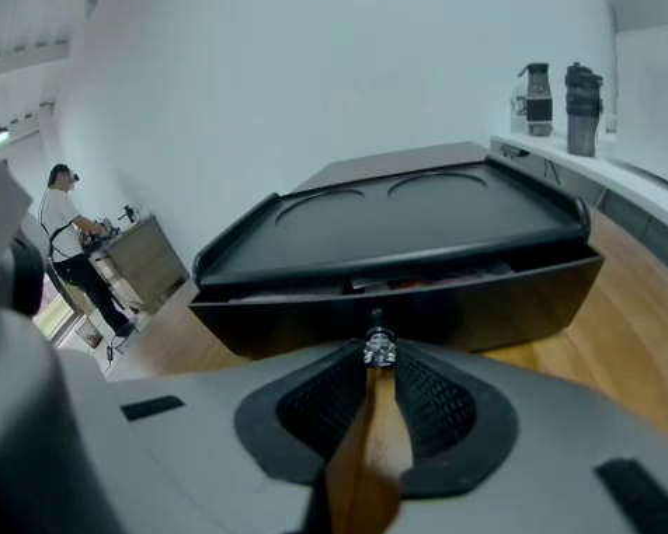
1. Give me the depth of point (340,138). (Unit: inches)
30.8
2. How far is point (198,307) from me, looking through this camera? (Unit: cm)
14.3
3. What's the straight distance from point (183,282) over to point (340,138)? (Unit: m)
1.821
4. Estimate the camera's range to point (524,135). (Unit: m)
0.465
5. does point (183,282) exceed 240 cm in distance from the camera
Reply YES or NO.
NO
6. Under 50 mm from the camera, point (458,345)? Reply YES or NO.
NO
